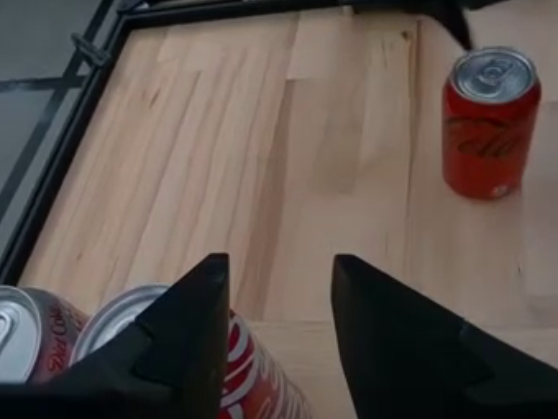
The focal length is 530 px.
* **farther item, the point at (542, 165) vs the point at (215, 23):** the point at (215, 23)
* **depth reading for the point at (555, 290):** 16 in
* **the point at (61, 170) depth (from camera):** 24 in
